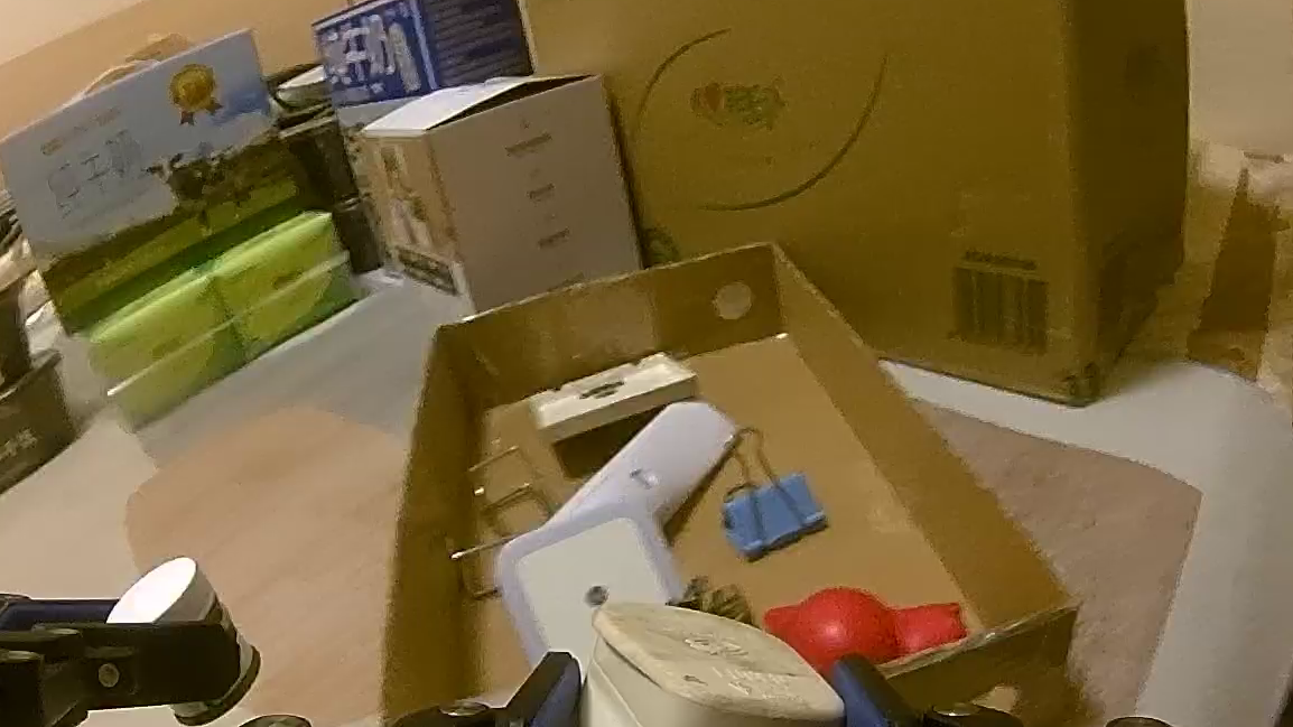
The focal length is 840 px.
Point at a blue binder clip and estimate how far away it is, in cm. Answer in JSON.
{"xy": [774, 519], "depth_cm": 37.2}
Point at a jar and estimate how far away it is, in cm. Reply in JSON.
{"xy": [176, 593], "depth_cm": 16.9}
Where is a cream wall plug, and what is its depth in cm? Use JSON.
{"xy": [708, 689], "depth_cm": 11.9}
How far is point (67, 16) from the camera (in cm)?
120.2
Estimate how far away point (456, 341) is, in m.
0.487
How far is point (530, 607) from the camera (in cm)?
30.7
